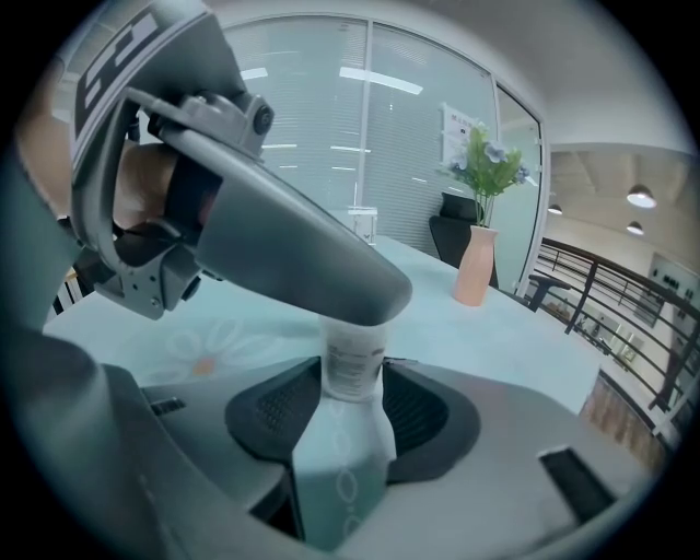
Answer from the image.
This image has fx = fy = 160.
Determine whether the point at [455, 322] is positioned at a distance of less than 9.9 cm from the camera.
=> no
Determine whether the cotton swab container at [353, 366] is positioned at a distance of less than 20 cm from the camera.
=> yes
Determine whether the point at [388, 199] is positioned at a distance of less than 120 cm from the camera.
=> yes
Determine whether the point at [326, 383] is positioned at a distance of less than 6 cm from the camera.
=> no
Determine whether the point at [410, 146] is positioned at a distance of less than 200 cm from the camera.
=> yes
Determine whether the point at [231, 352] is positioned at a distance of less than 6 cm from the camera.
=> no
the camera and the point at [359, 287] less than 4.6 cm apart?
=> no
